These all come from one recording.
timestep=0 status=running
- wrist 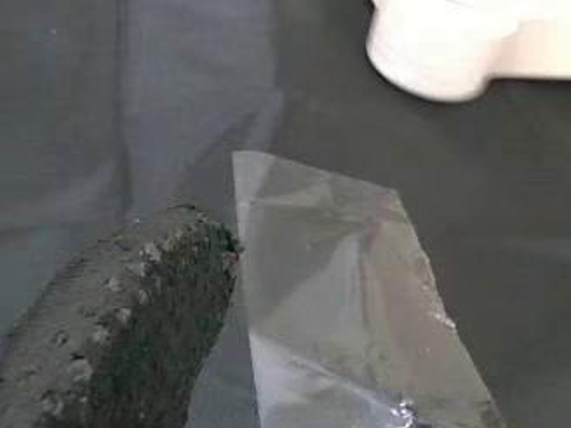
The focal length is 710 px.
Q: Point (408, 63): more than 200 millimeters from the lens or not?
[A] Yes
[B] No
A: A
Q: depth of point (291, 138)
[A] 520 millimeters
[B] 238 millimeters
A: B
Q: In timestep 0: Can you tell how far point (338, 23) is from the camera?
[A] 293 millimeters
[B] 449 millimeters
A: A
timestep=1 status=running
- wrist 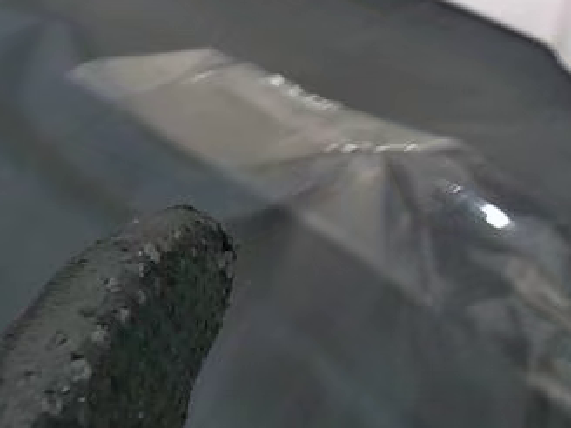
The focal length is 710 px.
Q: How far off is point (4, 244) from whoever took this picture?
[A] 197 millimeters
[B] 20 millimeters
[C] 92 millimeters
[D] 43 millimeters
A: A
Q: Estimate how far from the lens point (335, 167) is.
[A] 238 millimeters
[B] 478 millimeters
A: A
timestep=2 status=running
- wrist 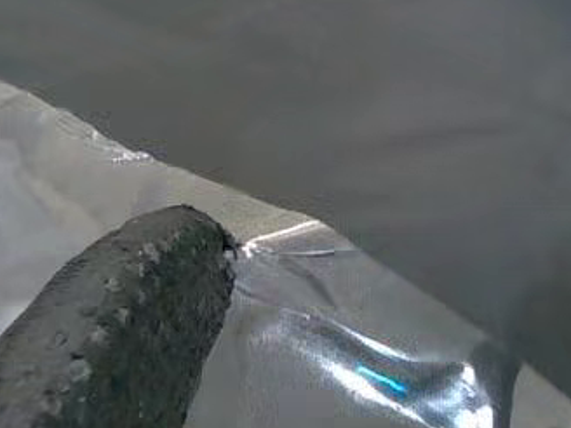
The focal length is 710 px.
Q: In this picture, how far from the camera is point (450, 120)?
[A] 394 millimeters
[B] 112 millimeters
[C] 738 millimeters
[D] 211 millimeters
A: D
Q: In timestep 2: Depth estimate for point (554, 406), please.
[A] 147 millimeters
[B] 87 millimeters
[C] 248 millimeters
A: A
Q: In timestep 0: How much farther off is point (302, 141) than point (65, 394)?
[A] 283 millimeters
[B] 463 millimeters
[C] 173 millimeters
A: C
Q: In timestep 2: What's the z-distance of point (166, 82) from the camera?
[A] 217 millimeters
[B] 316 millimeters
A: A
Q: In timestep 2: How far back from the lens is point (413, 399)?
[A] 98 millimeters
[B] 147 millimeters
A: B
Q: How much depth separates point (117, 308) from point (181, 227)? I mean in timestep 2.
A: 20 millimeters
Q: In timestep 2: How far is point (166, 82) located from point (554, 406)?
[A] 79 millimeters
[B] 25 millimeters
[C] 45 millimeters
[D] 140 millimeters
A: D
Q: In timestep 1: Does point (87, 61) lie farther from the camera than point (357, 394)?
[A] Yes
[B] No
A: A
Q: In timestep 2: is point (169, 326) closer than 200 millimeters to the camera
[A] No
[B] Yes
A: B
